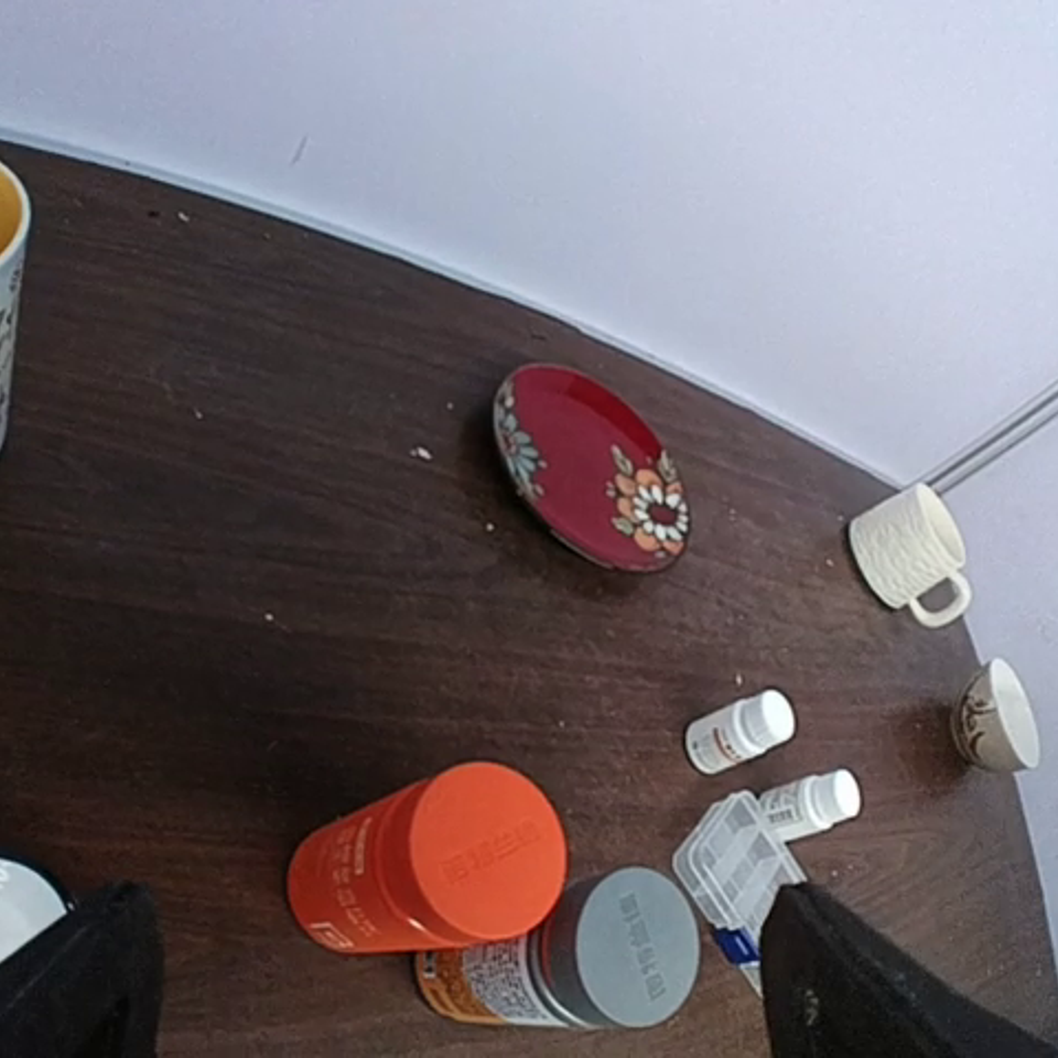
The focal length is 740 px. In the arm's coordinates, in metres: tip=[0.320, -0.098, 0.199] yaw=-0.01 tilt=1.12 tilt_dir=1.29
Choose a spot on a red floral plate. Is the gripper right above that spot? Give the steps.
Red floral plate: at (580, 452)
Spot straight below the gripper: (201, 967)
Offset right in the image ≈ 0.184 m
Offset up in the image ≈ 0.319 m
Image right, in the arm's axes = (cos(yaw), sin(yaw)) = (cos(-0.01), sin(-0.01)) = (1.000, -0.010)
Image up, in the arm's axes = (-sin(yaw), cos(yaw)) = (0.010, 1.000)
Move = offset right · image right + offset up · image up = 0.184 · (1.000, -0.010) + 0.319 · (0.010, 1.000) = (0.187, 0.317) m
Goal = tip + move = (0.320, -0.098) + (0.187, 0.317) = (0.507, 0.219) m
Distance to move = √(0.187² + 0.317²) = 0.368 m
Lined up (within 0.02 m)? 0.368 ≥ 0.02, so no
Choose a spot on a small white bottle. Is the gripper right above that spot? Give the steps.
Small white bottle: at (752, 726)
Spot straight below the gripper: (201, 967)
Offset right in the image ≈ 0.257 m
Offset up in the image ≈ 0.131 m
Image right, in the arm's axes = (cos(yaw), sin(yaw)) = (cos(-0.01), sin(-0.01)) = (1.000, -0.010)
Image up, in the arm's axes = (-sin(yaw), cos(yaw)) = (0.010, 1.000)
Move = offset right · image right + offset up · image up = 0.257 · (1.000, -0.010) + 0.131 · (0.010, 1.000) = (0.258, 0.128) m
Goal = tip + move = (0.320, -0.098) + (0.258, 0.128) = (0.578, 0.030) m
Distance to move = √(0.258² + 0.128²) = 0.288 m
Lined up (within 0.02 m)? 0.288 ≥ 0.02, so no
